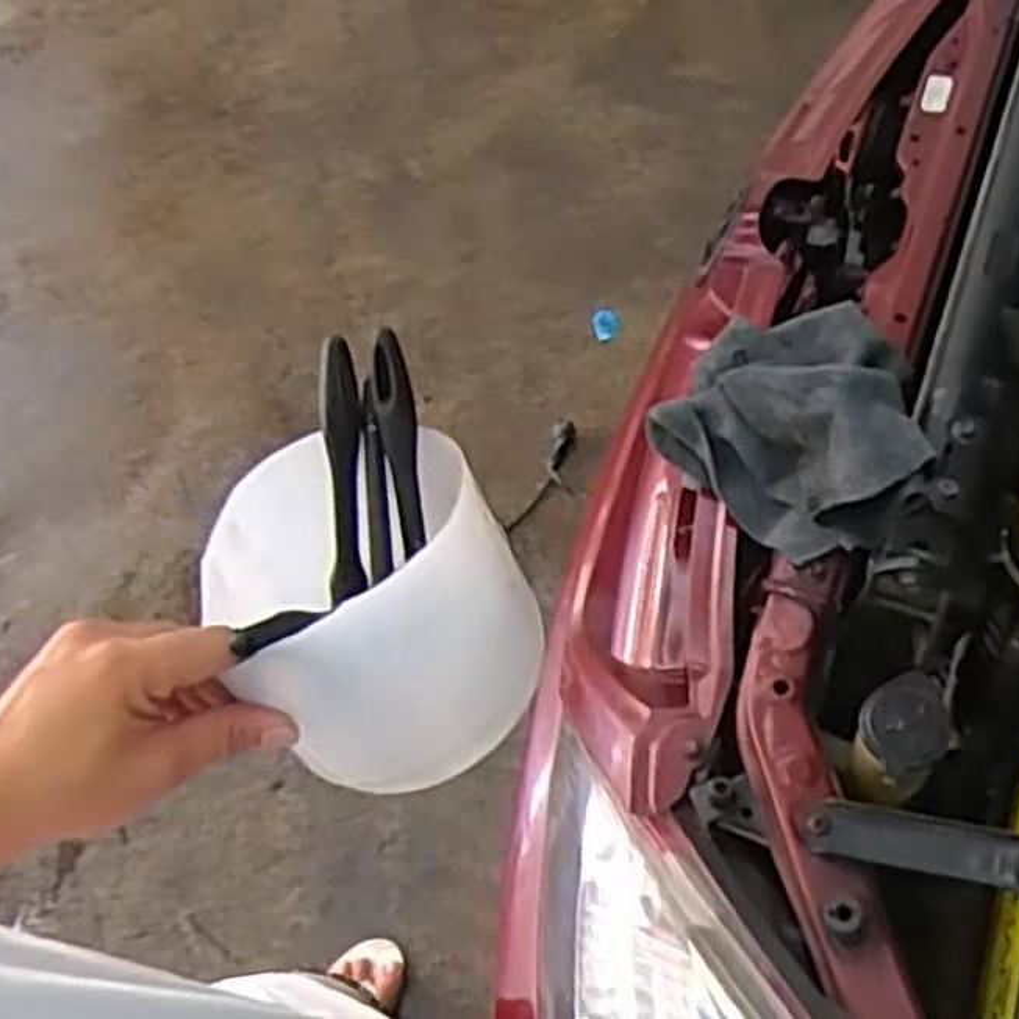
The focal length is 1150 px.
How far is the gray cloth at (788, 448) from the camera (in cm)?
83.3
